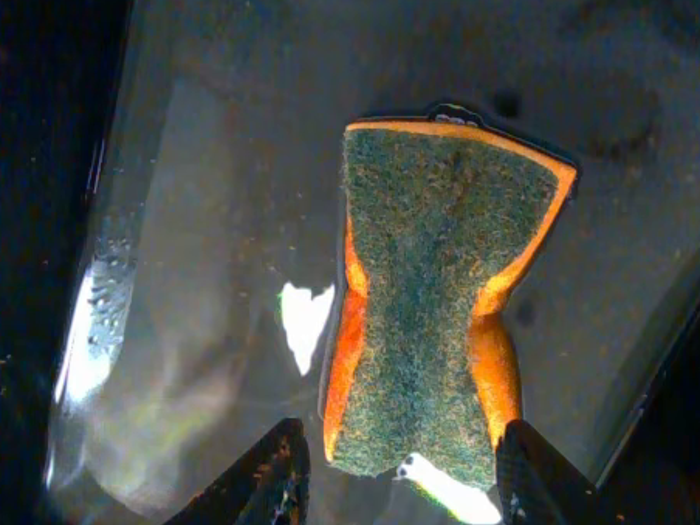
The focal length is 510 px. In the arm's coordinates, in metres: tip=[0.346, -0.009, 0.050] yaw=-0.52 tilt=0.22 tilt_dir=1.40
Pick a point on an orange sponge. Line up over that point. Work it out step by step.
Orange sponge: at (429, 291)
Going straight down, the gripper lands at: (406, 379)
Error right in the picture ≈ 0.005 m
Error up in the picture ≈ 0.022 m
Picture right, in the arm's axes = (cos(yaw), sin(yaw)) = (cos(-0.52), sin(-0.52)) = (0.868, -0.497)
Picture up, in the arm's axes = (-sin(yaw), cos(yaw)) = (0.497, 0.868)
Move = error right × picture right + error up × picture up = 0.005 × (0.868, -0.497) + 0.022 × (0.497, 0.868) = (0.015, 0.017) m
New position = tip + move = (0.346, -0.009) + (0.015, 0.017) = (0.361, 0.008) m
Distance to move = √(0.015² + 0.017²) = 0.023 m
Already lined up (within 0.02 m)? 0.023 ≥ 0.02, so no
